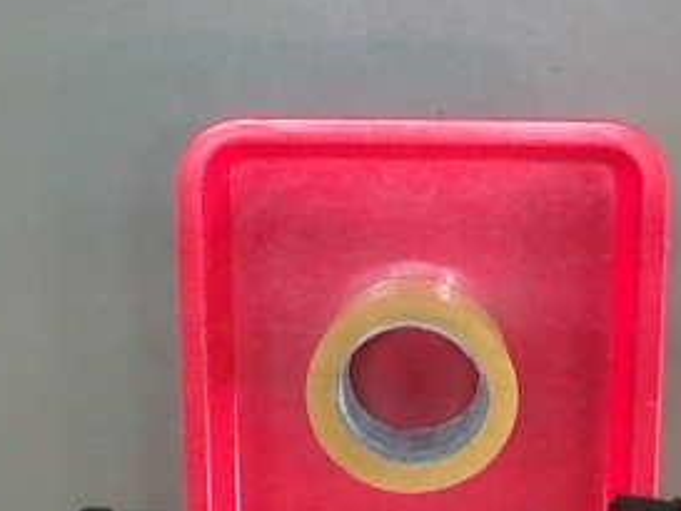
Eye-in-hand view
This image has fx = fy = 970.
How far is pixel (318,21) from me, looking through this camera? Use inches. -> 21.1 in.
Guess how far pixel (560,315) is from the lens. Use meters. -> 0.549 m.
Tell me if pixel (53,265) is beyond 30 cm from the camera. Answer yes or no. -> Yes.
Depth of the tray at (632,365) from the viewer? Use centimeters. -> 53.1 cm.
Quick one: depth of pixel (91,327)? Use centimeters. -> 58.0 cm.
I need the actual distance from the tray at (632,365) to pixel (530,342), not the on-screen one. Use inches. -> 2.3 in.
